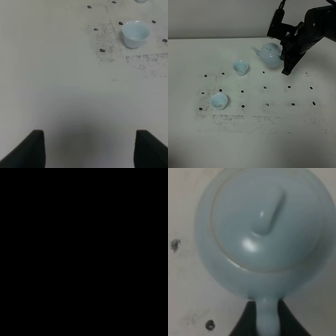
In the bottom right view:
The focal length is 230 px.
The z-distance from the camera to the spot at pixel (180, 223) is 22.4 centimetres.
The camera is separated from the spot at pixel (174, 310) by 22.6 centimetres.
The depth of the spot at pixel (172, 204) is 22.3 centimetres.
Looking through the camera, the spot at pixel (177, 169) is about 22.4 centimetres away.
In this image, the depth of the spot at pixel (194, 302) is roughly 22.7 centimetres.
